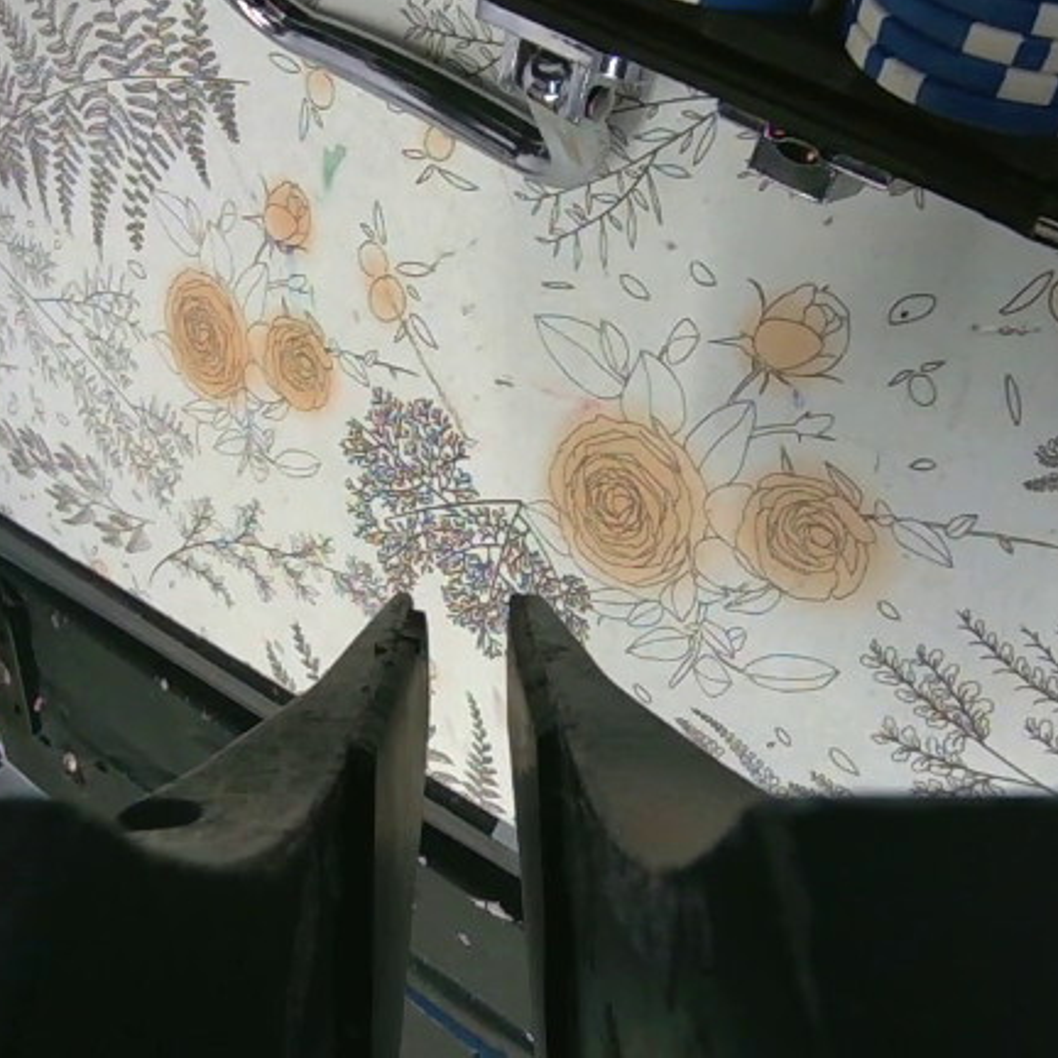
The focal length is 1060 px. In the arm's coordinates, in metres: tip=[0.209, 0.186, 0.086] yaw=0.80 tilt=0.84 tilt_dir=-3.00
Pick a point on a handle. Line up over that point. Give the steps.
Handle: at (503, 126)
Where the gripper would land: (751, 449)
Offset right in the picture ≈ -0.057 m
Offset up in the picture ≈ 0.057 m
Picture right, in the arm's axes = (cos(yaw), sin(yaw)) = (cos(0.80), sin(0.80)) = (0.697, 0.717)
Picture up, in the arm's axes = (-sin(yaw), cos(yaw)) = (-0.717, 0.697)
Move = offset right · picture right + offset up · picture up = -0.057 · (0.697, 0.717) + 0.057 · (-0.717, 0.697) = (-0.081, -0.001) m
Goal = tip + move = (0.209, 0.186) + (-0.081, -0.001) = (0.128, 0.185) m
Length of the move = √((-0.081)² + (-0.001)²) = 0.081 m
Lined up to begin with (within 0.02 m)? 0.081 ≥ 0.02, so no
